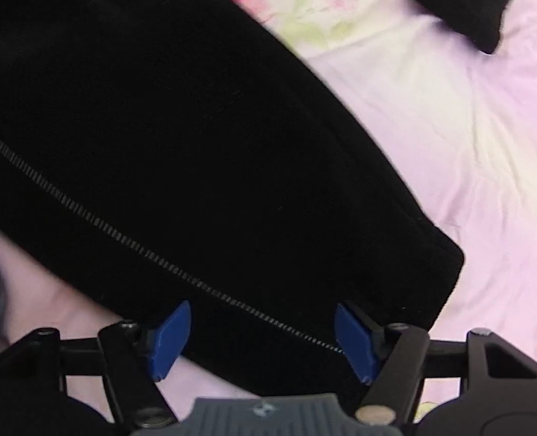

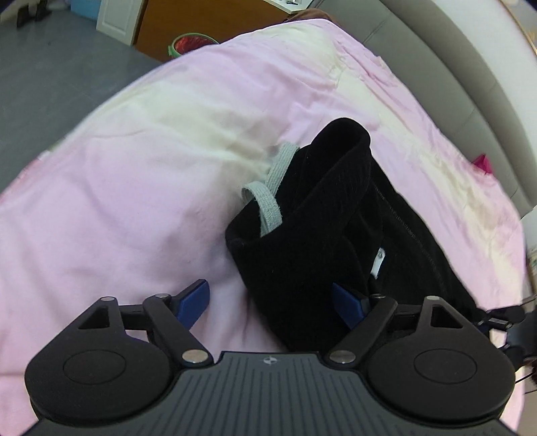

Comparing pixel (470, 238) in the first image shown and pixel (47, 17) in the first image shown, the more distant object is pixel (470, 238) in the first image shown.
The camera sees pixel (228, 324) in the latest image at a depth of 15.9 cm.
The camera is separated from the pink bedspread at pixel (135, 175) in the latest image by 16.5 cm.
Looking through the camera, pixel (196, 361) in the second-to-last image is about 20.9 cm away.
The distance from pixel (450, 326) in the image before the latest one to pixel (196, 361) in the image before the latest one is 18.4 cm.
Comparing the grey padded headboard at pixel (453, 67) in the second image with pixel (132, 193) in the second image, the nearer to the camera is pixel (132, 193) in the second image.
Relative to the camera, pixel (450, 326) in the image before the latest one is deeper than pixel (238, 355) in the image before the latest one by 4.0 cm.
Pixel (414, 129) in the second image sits 66.9 cm from the camera.
